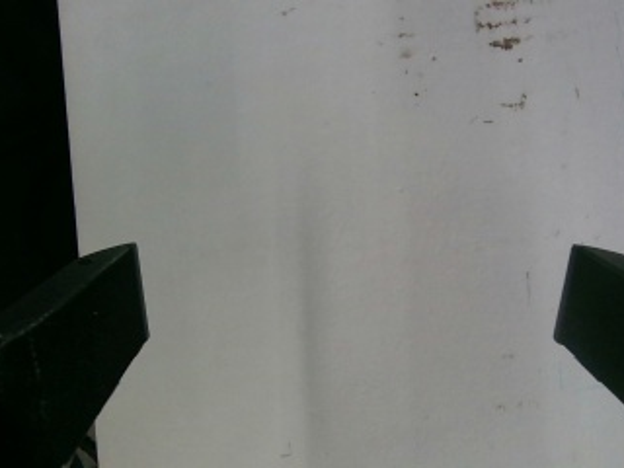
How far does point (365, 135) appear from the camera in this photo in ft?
0.743

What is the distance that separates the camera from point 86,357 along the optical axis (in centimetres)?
7.3

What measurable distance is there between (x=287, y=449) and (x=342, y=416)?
3.4 cm

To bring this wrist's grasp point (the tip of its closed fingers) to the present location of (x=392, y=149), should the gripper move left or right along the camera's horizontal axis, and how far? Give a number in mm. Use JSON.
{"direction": "right", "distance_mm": 35}

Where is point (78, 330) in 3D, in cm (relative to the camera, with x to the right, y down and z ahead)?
(-3.9, 1.6, 7.1)

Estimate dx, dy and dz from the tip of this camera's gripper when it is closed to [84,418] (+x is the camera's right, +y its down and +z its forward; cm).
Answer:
(-4.7, 2.5, -4.1)

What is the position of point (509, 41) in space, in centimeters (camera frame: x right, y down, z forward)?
(10.7, -10.4, 22.8)

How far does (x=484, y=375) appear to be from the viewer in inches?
8.93

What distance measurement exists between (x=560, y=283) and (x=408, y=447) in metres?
0.120

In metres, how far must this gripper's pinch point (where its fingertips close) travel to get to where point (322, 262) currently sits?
0.114

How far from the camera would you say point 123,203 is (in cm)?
22.4

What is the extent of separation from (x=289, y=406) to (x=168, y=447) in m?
0.068

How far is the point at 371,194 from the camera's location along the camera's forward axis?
0.743ft

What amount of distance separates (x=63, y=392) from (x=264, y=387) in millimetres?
168

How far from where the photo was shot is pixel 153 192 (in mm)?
225

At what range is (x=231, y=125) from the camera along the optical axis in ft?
0.740

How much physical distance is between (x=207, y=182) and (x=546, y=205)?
0.182 m

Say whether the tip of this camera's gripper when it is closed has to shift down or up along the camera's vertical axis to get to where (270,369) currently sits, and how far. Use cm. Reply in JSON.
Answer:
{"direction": "down", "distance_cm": 6.6}

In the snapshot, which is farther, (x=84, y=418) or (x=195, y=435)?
(x=195, y=435)

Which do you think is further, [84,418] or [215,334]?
[215,334]

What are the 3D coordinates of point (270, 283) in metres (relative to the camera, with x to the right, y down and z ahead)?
(-0.022, 0.026, 0.225)

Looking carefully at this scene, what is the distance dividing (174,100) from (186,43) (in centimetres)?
3.1

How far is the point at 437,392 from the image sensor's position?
0.226 meters

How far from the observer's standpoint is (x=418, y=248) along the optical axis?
0.227 m
